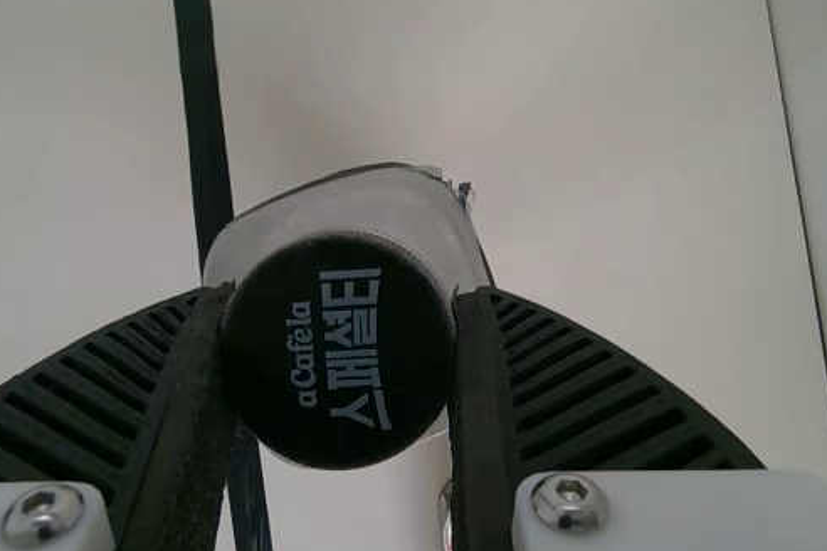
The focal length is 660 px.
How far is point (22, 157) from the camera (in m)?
0.337
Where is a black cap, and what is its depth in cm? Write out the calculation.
Pixel: (337, 338)
Endpoints: (337, 232), (337, 467)
Size in pixels = 467 - 232 = 235 px
Physical size ≈ 4.0 cm
Distance from the camera = focal length * physical size / size in pixels = 660 * 4.0 / 235 = 11.2 cm
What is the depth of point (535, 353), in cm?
9.8
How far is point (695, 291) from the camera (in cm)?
34.8
